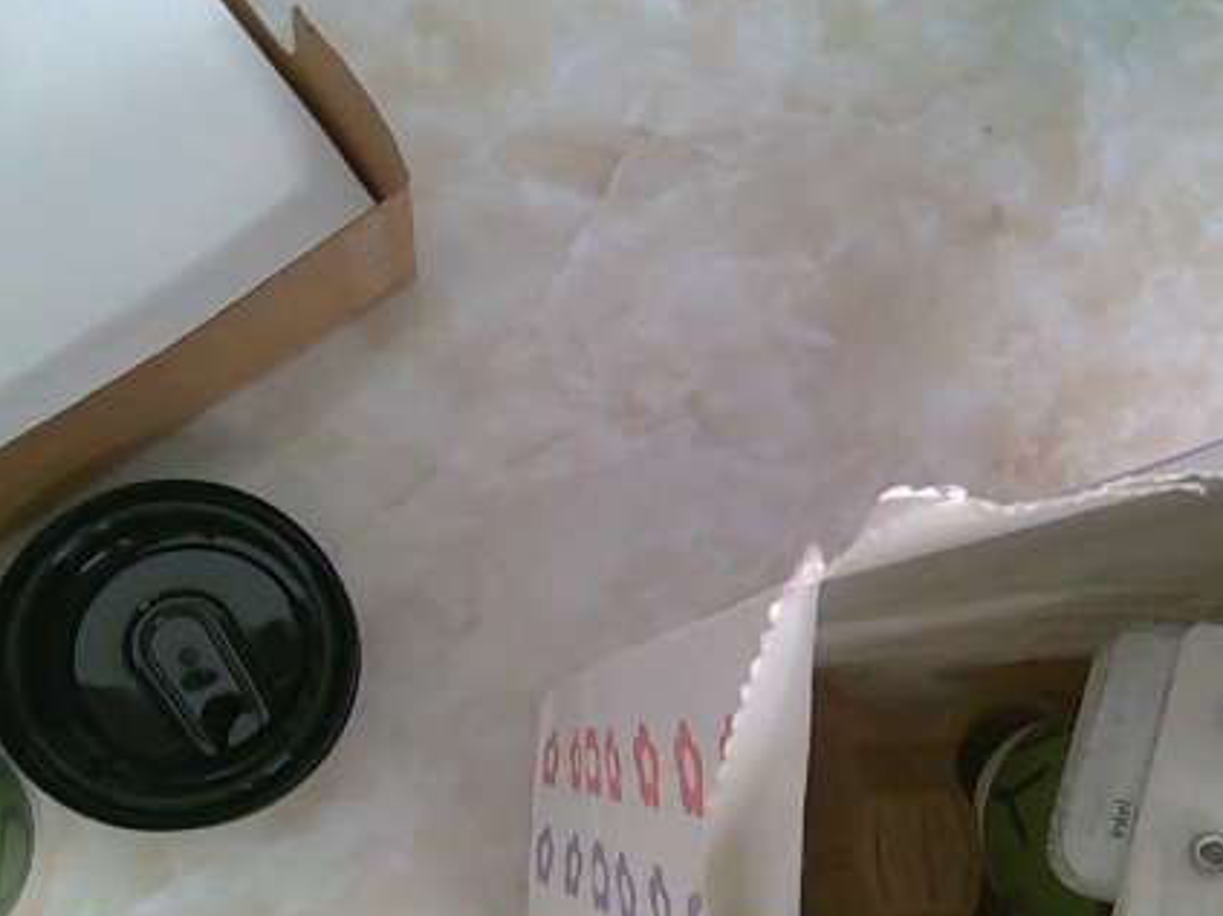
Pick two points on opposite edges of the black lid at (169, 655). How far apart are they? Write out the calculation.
True size ≈ 8.9 cm
Edges: (169, 481), (169, 827)
Size in the image = 827 - 481 = 346 px
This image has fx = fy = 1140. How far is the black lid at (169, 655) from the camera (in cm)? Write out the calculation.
Depth = focal length * true size / size in the image = 1140 * 8.9 / 346 = 29.3 cm
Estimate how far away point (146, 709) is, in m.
0.302
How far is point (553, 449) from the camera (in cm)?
35.9
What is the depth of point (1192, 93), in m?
0.439
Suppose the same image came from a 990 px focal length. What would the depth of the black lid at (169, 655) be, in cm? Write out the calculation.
Depth = focal length * true size / size in the image = 990 * 8.9 / 346 = 25.5 cm
